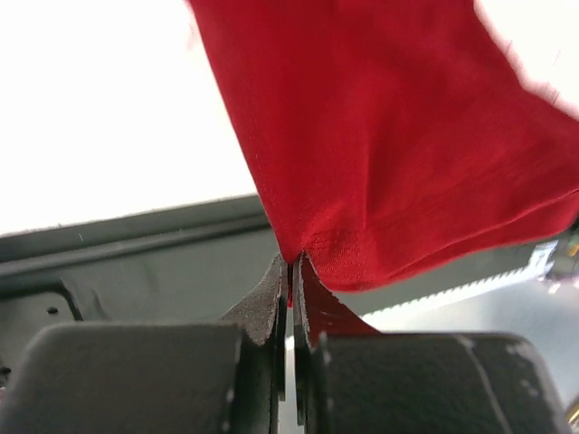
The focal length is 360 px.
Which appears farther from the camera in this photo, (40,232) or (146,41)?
(40,232)

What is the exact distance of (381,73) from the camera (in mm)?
220

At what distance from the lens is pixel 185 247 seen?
0.851 feet

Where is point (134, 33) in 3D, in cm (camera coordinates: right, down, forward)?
(-8.9, -10.4, 19.6)

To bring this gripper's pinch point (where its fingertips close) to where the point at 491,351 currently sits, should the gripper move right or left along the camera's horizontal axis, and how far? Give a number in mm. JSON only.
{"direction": "right", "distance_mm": 20}

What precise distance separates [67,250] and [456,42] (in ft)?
0.955

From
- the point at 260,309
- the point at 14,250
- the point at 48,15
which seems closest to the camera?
the point at 260,309

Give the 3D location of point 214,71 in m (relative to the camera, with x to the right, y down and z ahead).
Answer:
(-0.045, -0.084, 0.201)

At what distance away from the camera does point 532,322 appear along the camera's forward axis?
469 millimetres

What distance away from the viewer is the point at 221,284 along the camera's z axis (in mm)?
281

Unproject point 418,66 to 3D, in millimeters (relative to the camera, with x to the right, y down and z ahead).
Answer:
(80, -98, 226)

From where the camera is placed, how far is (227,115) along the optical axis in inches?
9.09

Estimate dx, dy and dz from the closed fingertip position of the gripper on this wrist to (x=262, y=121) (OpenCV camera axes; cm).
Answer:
(-1.7, -7.6, 6.1)

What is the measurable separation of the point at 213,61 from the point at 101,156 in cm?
9.0

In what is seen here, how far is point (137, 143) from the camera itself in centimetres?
22.0

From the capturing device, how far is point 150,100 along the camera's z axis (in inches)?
8.37

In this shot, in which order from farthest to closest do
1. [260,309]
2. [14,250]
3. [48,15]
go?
1. [14,250]
2. [48,15]
3. [260,309]

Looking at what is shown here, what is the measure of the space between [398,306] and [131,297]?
9.84 inches

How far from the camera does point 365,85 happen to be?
219mm

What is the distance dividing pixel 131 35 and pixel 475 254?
0.357m

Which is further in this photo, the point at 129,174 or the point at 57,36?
the point at 129,174

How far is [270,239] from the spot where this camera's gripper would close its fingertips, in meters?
0.133

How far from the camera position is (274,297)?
0.317 ft

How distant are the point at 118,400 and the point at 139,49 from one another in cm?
21.6

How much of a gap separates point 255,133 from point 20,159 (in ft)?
0.448

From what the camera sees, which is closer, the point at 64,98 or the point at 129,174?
the point at 64,98

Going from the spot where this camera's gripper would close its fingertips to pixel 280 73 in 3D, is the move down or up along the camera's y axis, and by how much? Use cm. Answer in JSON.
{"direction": "up", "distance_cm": 10.2}
